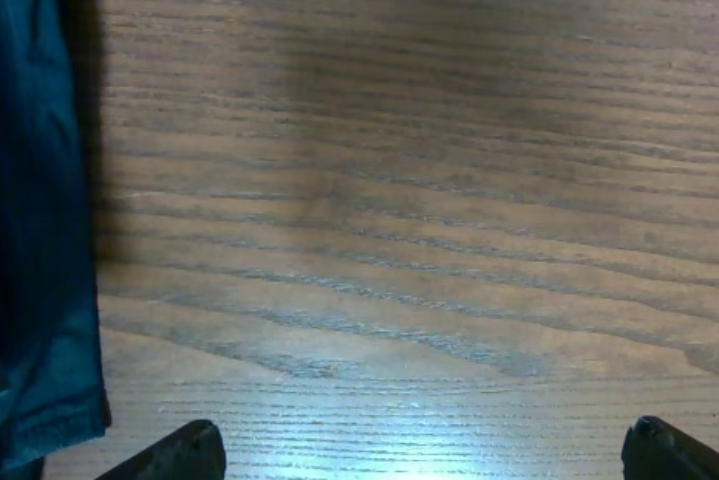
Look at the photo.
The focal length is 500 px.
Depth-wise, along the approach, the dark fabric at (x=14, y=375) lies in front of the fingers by 5.9 cm.
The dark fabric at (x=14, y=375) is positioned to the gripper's left.
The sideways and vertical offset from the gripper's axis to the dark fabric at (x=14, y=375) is 13.4 cm left and 3.1 cm down.
